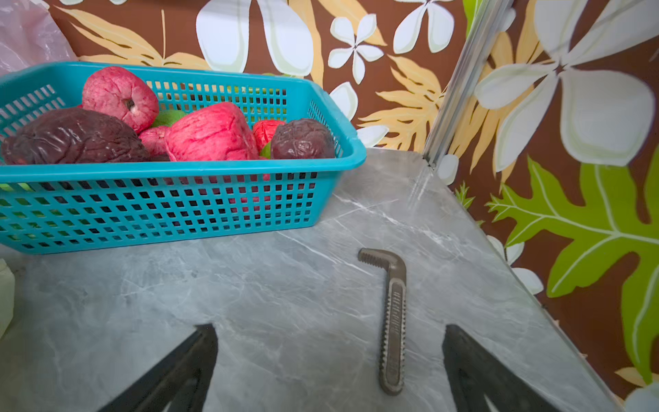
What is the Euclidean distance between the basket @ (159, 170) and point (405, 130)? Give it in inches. 18.2 inches.
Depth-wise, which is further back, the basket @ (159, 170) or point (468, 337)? The basket @ (159, 170).
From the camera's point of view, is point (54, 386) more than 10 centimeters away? Yes.
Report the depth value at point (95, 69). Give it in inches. 12.1 inches.
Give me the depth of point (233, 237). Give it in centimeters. 26.1 centimeters.
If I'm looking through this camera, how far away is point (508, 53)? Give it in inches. 14.3 inches.
